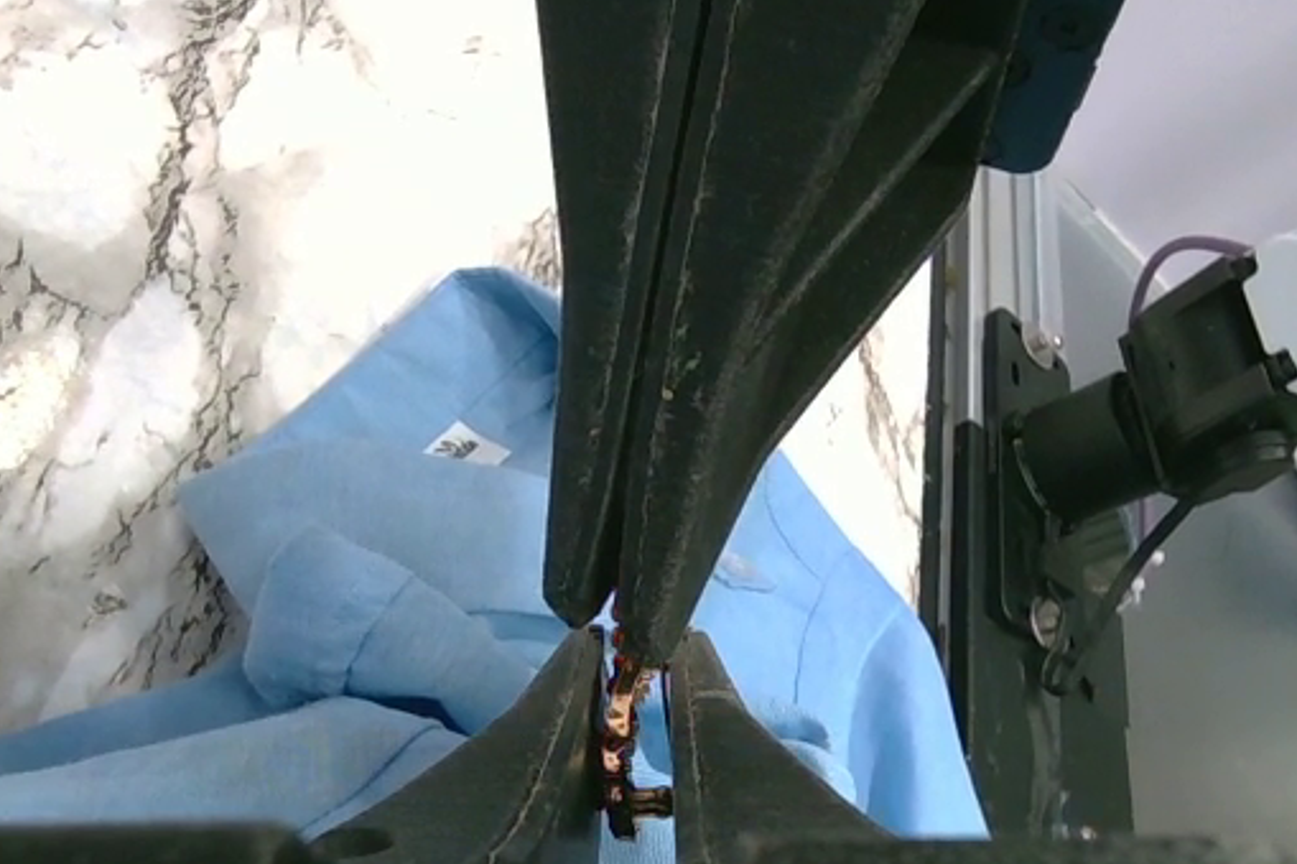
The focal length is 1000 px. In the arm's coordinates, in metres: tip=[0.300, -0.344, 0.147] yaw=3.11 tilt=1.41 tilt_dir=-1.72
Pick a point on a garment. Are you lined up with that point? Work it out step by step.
Garment: at (271, 742)
Going straight down, the gripper lands at: (329, 804)
Gap right in the picture ≈ -0.042 m
Gap up in the picture ≈ -0.014 m (measured in the arm's xy plane; from this camera angle, the point appears above the landing spot)
Picture right, in the arm's axes = (cos(yaw), sin(yaw)) = (cos(3.11), sin(3.11)) = (-1.000, 0.032)
Picture up, in the arm's axes = (-sin(yaw), cos(yaw)) = (-0.032, -1.000)
Move = gap right × picture right + gap up × picture up = -0.042 × (-1.000, 0.032) + (-0.014) × (-0.032, -1.000) = (0.042, 0.013) m
Goal = tip + move = (0.300, -0.344) + (0.042, 0.013) = (0.342, -0.331) m
Length of the move = √(0.042² + 0.013²) = 0.044 m
Lined up (within 0.02 m)? 0.044 ≥ 0.02, so no
